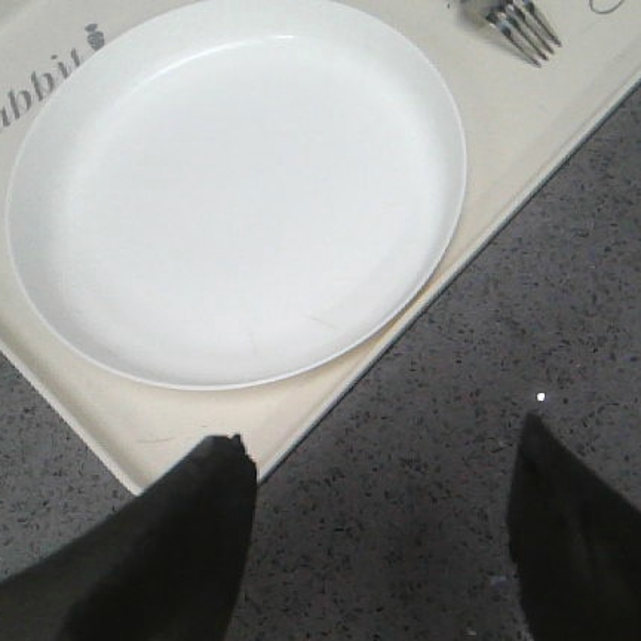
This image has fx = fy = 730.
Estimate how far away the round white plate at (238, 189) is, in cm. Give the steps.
Real size ≈ 18.1 cm
Edge pixels: (9, 194), (462, 194)
Size in pixels = 462 - 9 = 453 px
Distance from the camera = focal length × real size / size in pixels = 730 × 18.1 / 453 = 29.2 cm
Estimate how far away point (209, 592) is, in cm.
9.9
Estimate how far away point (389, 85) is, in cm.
31.4
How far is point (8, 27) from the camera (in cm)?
35.8
